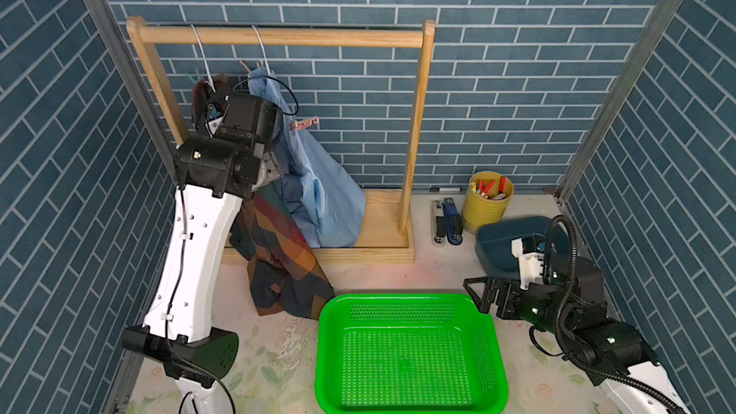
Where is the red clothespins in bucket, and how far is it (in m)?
(486, 190), 1.085 m
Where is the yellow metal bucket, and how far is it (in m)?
(489, 191), 1.091 m
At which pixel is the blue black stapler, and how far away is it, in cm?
(453, 218), 113.0 cm
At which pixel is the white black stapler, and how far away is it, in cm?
(440, 219), 112.6 cm
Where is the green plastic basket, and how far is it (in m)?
(380, 357), 0.899 m
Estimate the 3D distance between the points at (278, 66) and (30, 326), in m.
0.724
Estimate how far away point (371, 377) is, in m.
0.873
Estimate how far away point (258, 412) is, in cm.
82.7
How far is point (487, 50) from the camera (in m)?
0.926
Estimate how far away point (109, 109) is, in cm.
89.9
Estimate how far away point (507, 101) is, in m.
1.032
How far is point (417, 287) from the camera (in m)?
1.022
